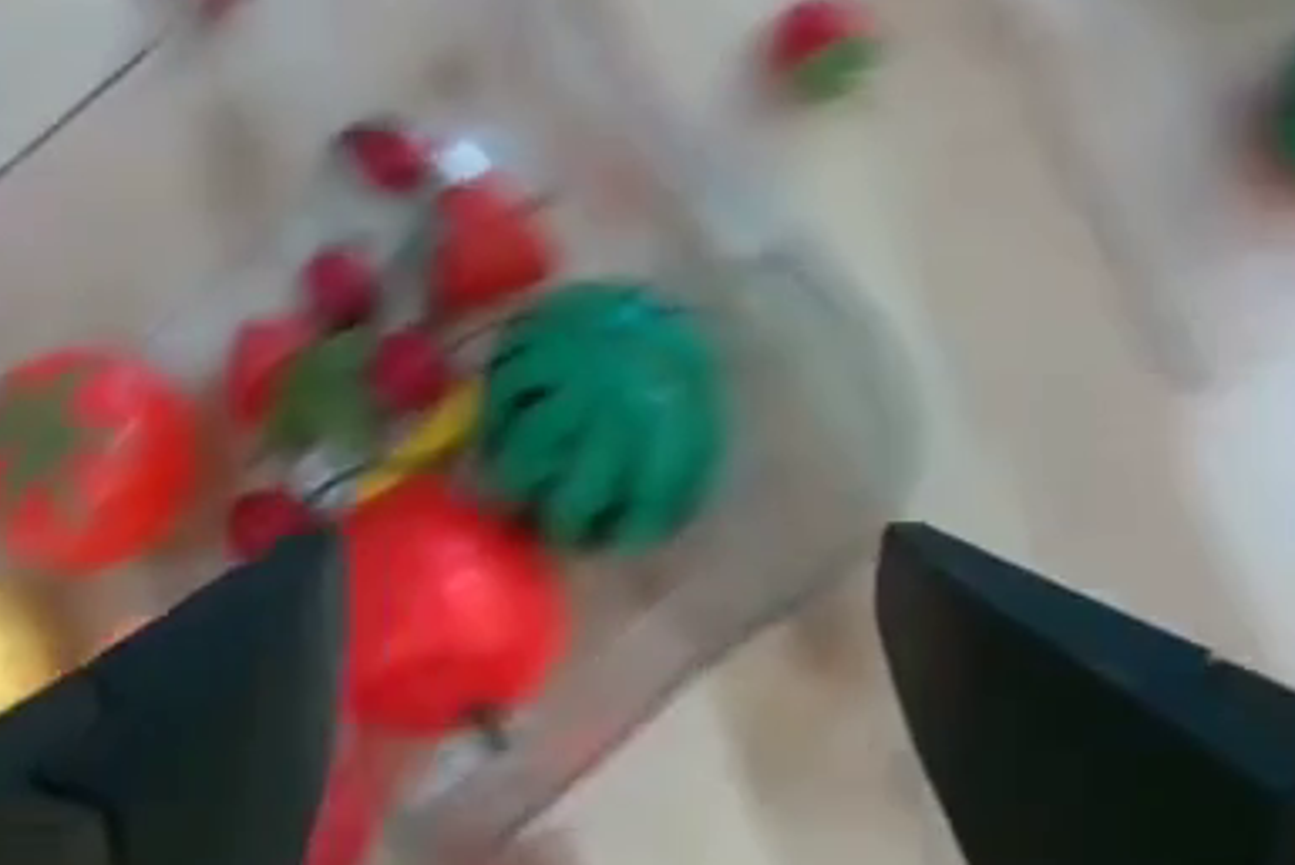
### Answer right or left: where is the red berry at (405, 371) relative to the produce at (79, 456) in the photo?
Right

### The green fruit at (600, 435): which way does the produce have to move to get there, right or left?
Right

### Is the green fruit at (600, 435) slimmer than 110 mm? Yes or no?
Yes

